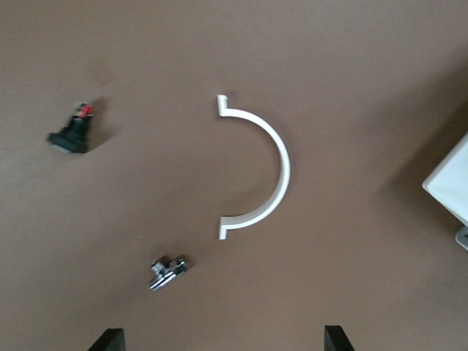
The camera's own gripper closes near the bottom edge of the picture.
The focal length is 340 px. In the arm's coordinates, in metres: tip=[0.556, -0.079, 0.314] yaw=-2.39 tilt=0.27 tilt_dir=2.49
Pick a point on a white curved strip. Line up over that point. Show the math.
White curved strip: pixel (229, 222)
Spot straight below the gripper: (228, 171)
Error right in the picture ~ -0.002 m
Error up in the picture ~ -0.069 m
Picture right, in the arm's axes = (cos(yaw), sin(yaw)) = (cos(-2.39), sin(-2.39)) = (-0.731, -0.683)
Picture up, in the arm's axes = (-sin(yaw), cos(yaw)) = (0.683, -0.731)
Move = error right * picture right + error up * picture up = -0.002 * (-0.731, -0.683) + (-0.069) * (0.683, -0.731) = (-0.046, 0.052) m
Target = tip + move = (0.556, -0.079) + (-0.046, 0.052) = (0.510, -0.027) m
Length of the move = sqrt((-0.046)**2 + 0.052**2) = 0.069 m
Lined up to begin with (within 0.02 m)? 0.069 >= 0.02, so no
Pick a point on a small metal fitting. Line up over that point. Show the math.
Small metal fitting: pixel (164, 268)
Spot straight below the gripper: (228, 171)
Error right in the picture ~ -0.099 m
Error up in the picture ~ -0.138 m
Picture right, in the arm's axes = (cos(yaw), sin(yaw)) = (cos(-2.39), sin(-2.39)) = (-0.731, -0.683)
Picture up, in the arm's axes = (-sin(yaw), cos(yaw)) = (0.683, -0.731)
Move = error right * picture right + error up * picture up = -0.099 * (-0.731, -0.683) + (-0.138) * (0.683, -0.731) = (-0.022, 0.168) m
Target = tip + move = (0.556, -0.079) + (-0.022, 0.168) = (0.534, 0.089) m
Length of the move = sqrt((-0.022)**2 + 0.168**2) = 0.169 m
Lined up to begin with (within 0.02 m)? 0.169 >= 0.02, so no
